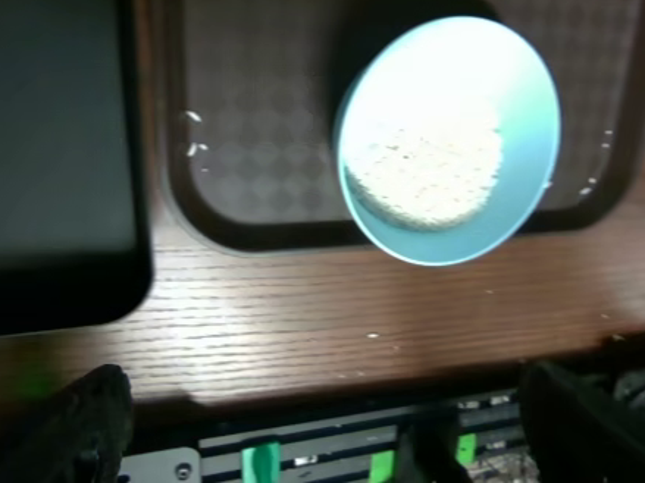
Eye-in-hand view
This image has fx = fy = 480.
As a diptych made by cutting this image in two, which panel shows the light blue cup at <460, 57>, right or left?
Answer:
Right.
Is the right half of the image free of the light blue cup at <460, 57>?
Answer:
No.
